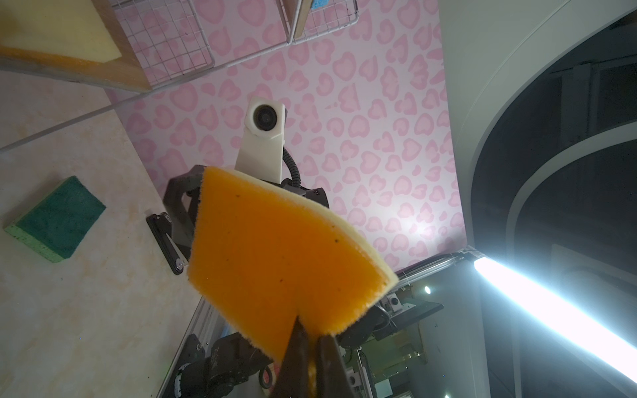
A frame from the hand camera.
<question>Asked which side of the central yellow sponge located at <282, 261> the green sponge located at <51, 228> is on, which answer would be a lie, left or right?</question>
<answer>right</answer>
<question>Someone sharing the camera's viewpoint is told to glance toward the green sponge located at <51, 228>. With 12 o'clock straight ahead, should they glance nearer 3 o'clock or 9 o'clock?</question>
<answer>9 o'clock</answer>
